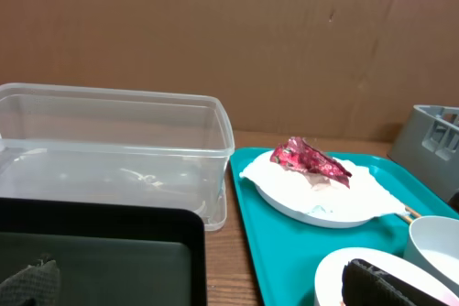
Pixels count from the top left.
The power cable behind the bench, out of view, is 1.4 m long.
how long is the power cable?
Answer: The power cable is 1.4 m long.
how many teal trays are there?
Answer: There is one teal tray.
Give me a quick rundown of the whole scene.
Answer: A clear plastic container and a black tray sit on the left side of a wooden surface. On the right, a teal tray holds white dishes, one of them with white paper and a crumpled shiny red wrapper on it. There's a grey plastic container at the far right and a plain brown surface behind everything.
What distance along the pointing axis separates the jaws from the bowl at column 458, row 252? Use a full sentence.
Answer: Measured along the approach axis, the fingertips are short of the bowl at column 458, row 252 by 183 mm.
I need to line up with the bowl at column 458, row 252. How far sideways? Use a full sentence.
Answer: The left/right displacement of the bowl at column 458, row 252 relative to the tool tip is 286 mm to the right.
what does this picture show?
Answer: It shows a tabletop with a clear plastic bin, a black tray and a teal tray of white dishes, seen from a gripper-mounted camera.
